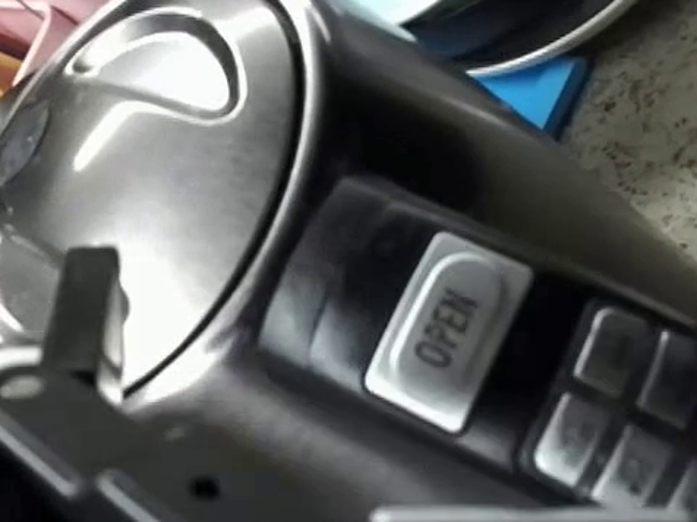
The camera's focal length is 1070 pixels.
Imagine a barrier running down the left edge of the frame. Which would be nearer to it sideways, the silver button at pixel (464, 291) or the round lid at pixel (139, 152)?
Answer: the round lid
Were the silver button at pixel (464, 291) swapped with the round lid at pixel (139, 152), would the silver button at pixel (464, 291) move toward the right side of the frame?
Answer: no
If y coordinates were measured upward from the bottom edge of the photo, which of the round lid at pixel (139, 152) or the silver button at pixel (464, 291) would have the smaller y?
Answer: the silver button
